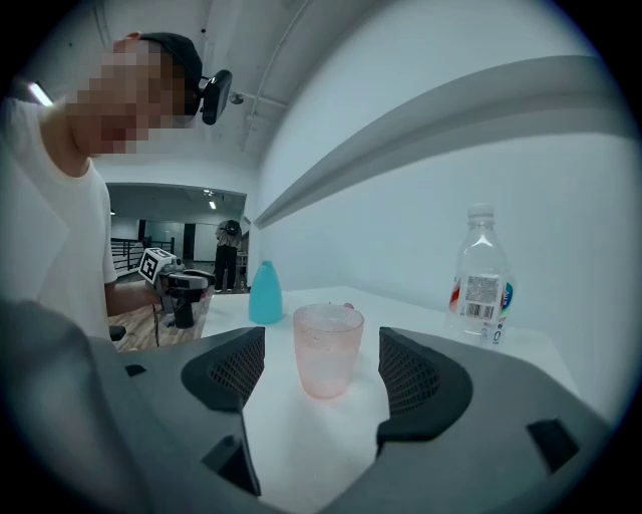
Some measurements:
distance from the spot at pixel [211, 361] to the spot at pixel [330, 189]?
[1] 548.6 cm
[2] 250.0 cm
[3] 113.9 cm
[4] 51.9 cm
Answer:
3
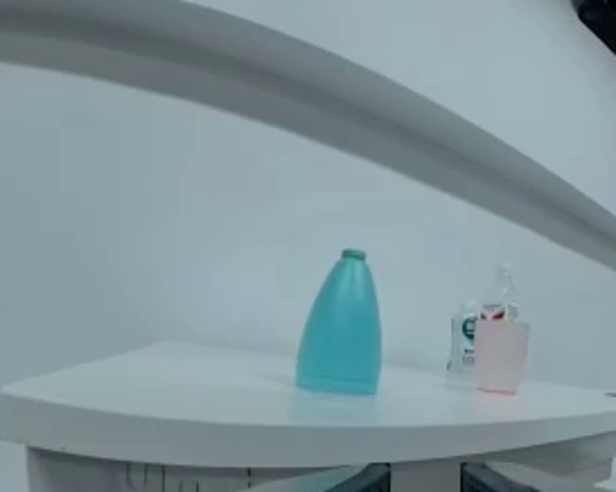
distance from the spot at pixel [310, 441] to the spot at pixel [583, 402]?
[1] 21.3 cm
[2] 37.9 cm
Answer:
2
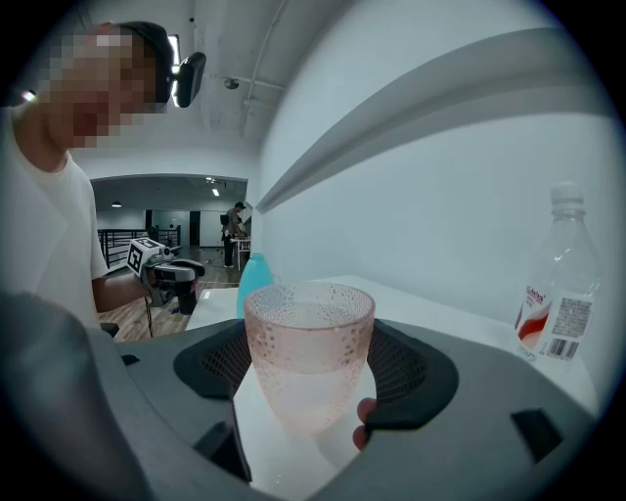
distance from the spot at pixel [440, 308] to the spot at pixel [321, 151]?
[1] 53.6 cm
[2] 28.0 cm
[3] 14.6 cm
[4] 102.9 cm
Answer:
4
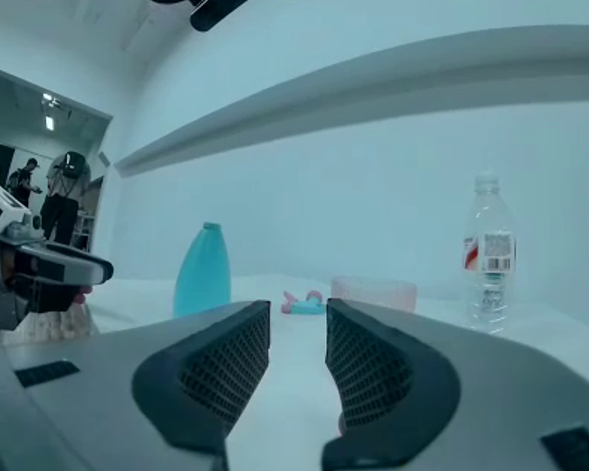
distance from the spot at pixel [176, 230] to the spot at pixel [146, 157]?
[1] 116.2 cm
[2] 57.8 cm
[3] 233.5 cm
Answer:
1
